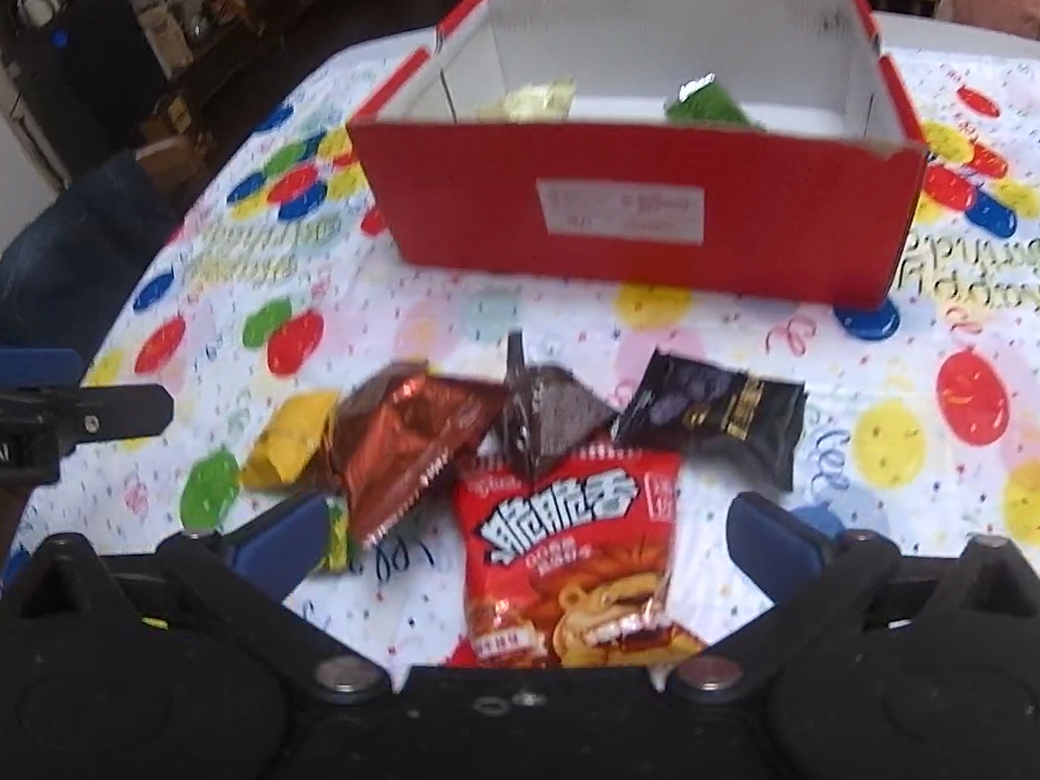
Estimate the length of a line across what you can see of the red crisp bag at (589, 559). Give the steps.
Real span ≈ 7.7 cm
Endpoints: (467, 574), (672, 549)
Span in the image = √((672 − 467)² + (574 − 549)²) = 207 px
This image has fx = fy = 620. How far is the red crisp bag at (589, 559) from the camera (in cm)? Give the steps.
Distance from the camera = focal length × real span / span in the image = 620 × 7.7 / 207 = 23.1 cm
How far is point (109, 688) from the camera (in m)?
0.044
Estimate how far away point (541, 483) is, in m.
0.245
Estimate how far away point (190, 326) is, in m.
0.389
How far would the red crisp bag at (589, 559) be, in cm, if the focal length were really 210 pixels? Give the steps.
Distance from the camera = focal length × real span / span in the image = 210 × 7.7 / 207 = 7.8 cm
